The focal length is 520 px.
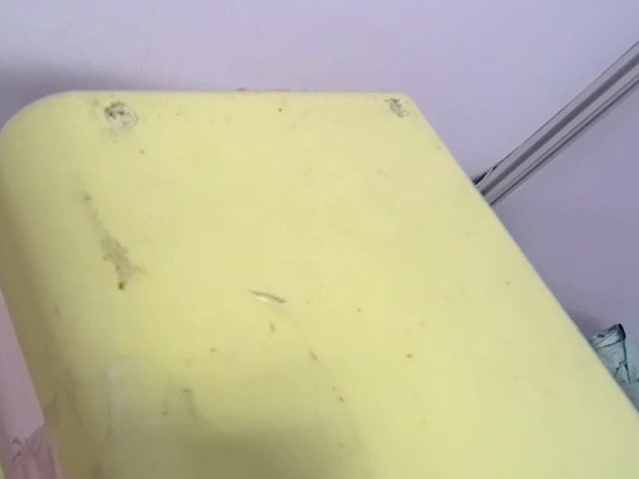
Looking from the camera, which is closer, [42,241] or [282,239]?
[42,241]

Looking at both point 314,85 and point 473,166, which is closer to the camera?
point 314,85

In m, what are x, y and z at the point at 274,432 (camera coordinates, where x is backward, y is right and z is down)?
(-0.119, -0.011, 0.042)

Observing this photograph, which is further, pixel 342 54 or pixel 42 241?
pixel 342 54

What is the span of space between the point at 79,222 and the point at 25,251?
0.015m

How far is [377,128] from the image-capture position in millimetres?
229

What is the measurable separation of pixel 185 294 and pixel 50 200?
0.130 feet

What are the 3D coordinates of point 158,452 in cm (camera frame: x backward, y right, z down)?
(-10.0, -3.3, 4.1)

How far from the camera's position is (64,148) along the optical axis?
0.410 ft

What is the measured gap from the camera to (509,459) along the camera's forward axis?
6.50 inches

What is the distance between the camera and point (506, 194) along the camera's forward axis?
2.652ft

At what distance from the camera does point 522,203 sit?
79.1cm

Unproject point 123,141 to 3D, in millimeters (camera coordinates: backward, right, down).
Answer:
(-137, -54, -25)

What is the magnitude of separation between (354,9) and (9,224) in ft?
1.358

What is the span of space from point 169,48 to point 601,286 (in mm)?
581

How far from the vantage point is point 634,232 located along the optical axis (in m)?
0.706

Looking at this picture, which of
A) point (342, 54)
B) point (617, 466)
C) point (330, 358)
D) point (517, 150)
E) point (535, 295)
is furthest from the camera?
point (517, 150)

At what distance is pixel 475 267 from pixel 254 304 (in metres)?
0.107

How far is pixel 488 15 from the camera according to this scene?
1.835 ft

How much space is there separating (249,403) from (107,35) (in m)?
0.352

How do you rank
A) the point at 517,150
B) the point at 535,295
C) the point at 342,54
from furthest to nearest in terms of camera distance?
the point at 517,150
the point at 342,54
the point at 535,295

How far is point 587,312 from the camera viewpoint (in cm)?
73.6

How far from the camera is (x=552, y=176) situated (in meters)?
0.767
